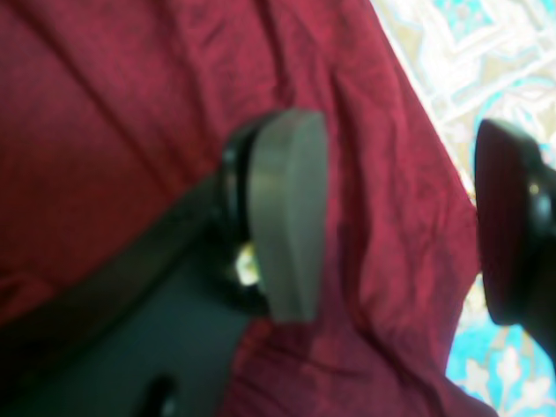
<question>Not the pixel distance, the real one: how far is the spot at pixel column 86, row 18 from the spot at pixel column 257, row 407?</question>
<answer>approx. 176mm</answer>
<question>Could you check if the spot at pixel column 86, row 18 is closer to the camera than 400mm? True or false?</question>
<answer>true</answer>
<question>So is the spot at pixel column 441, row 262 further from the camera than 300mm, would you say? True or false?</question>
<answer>false</answer>
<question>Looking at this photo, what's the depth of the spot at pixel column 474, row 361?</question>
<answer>approx. 215mm</answer>
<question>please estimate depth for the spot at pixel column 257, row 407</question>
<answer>approx. 206mm</answer>
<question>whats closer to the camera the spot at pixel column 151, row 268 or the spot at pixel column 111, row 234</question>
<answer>the spot at pixel column 151, row 268</answer>
